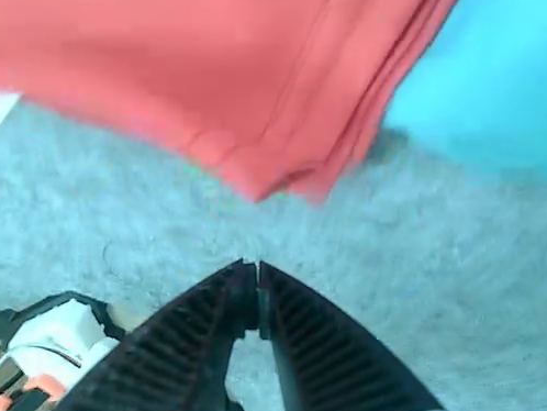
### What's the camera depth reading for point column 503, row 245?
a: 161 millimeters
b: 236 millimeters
a

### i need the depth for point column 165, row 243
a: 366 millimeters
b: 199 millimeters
b

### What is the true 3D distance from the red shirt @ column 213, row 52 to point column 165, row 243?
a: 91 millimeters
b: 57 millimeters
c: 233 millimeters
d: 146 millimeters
a

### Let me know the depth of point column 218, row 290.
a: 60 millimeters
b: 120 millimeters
b

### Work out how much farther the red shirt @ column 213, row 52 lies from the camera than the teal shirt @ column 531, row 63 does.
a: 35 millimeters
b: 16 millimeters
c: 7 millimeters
a

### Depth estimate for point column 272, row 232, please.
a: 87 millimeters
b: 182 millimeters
b

